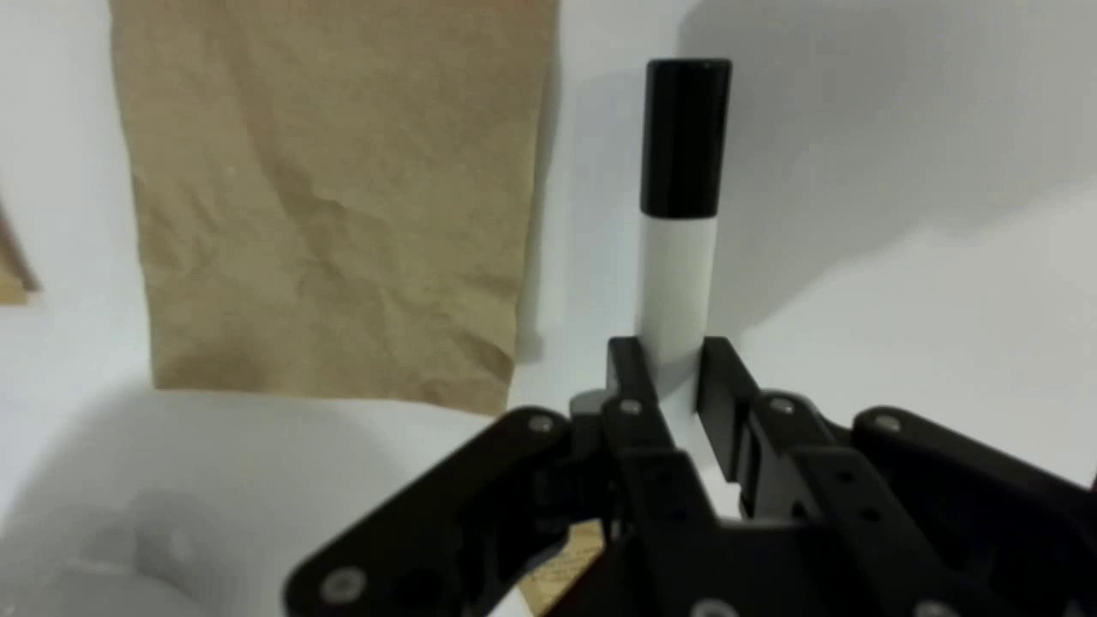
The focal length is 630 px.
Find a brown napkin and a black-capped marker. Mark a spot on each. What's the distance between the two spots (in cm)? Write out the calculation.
Brown napkin: at (343, 197), depth ≈ 16.1 cm
Black-capped marker: at (683, 154), depth ≈ 13.8 cm
Offset across the image ≈ 8.2 cm
Depth offset = 16.1 - 13.8 = 2.3 cm
Straight-line distance = sqrt(offset across the image^2 + depth offset^2) = sqrt(8.2^2 + 2.3^2) = 8.5 cm
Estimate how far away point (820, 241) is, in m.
0.176
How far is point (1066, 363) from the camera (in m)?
0.197
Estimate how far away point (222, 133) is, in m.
0.154
